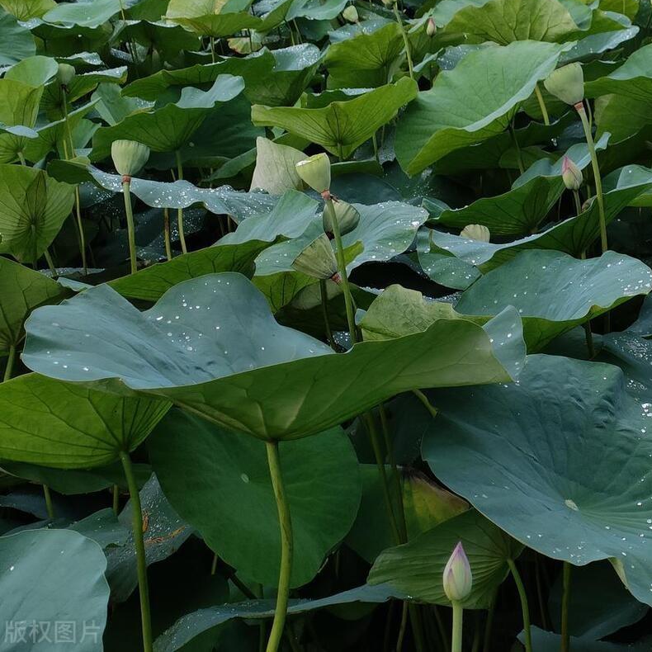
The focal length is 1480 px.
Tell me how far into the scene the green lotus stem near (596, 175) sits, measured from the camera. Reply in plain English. Close to 2.42 meters.
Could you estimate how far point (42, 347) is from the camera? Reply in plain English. About 1.69 meters from the camera.
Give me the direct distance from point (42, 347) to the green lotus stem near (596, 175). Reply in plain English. Best guess: 1.03 meters.
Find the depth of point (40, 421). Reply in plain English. 1.90 meters or so.
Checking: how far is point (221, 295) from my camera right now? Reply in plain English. The depth is 1.95 meters.
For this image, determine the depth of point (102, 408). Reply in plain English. Close to 1.90 meters.
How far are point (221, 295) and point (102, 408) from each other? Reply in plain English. I get 0.21 meters.
